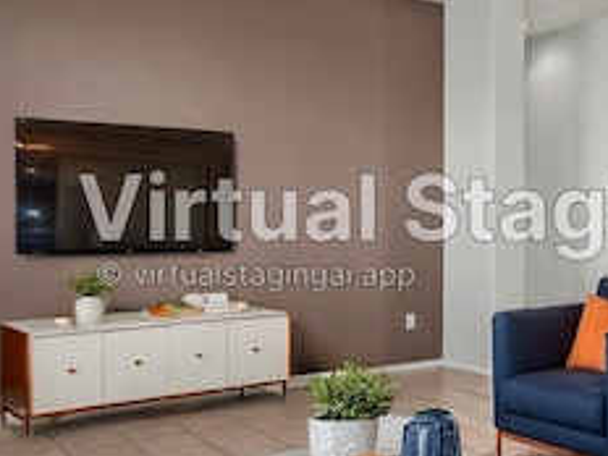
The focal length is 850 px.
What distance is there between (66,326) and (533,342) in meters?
2.58

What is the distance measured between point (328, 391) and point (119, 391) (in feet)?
9.35

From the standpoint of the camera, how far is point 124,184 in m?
5.53

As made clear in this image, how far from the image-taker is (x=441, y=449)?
7.06 ft

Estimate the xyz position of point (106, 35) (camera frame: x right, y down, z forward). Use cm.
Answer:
(-113, -115, 547)

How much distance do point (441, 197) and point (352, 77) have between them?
3.79ft

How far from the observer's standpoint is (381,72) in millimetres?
6337

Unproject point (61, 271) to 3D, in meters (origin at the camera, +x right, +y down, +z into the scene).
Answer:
(-1.35, 0.25, 5.41)

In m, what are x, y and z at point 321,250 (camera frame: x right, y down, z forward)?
(0.15, 0.16, 6.14)

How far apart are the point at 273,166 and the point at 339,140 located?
538mm

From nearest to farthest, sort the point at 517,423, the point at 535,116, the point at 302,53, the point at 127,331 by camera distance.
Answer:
the point at 517,423 → the point at 127,331 → the point at 302,53 → the point at 535,116

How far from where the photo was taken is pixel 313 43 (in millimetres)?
6106

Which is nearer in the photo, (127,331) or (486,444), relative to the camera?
(486,444)

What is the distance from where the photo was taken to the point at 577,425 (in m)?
3.41

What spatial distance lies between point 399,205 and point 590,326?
9.08ft

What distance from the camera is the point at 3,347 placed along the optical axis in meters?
5.20

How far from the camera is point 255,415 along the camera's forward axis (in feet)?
16.9

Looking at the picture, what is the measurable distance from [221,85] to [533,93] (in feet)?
10.4

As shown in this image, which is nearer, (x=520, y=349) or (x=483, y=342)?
(x=520, y=349)

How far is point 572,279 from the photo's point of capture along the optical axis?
7072mm

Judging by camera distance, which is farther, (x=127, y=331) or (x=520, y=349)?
(x=127, y=331)

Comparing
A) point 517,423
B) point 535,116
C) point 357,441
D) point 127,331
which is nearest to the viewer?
point 357,441

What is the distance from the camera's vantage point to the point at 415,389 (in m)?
5.77
